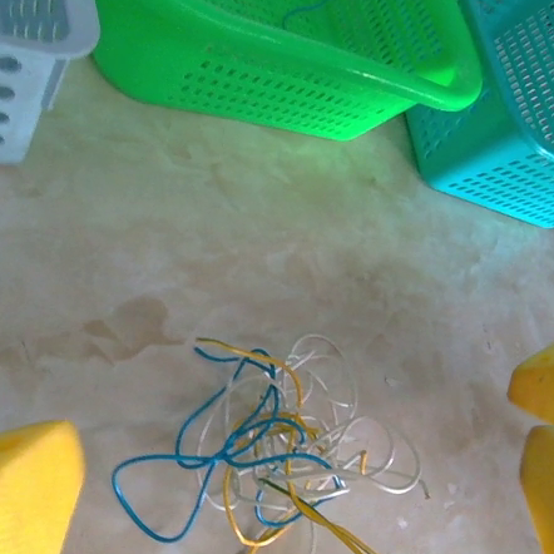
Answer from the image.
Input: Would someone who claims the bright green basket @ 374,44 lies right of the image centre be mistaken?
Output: no
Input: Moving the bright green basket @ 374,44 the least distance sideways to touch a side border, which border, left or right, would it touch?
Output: right
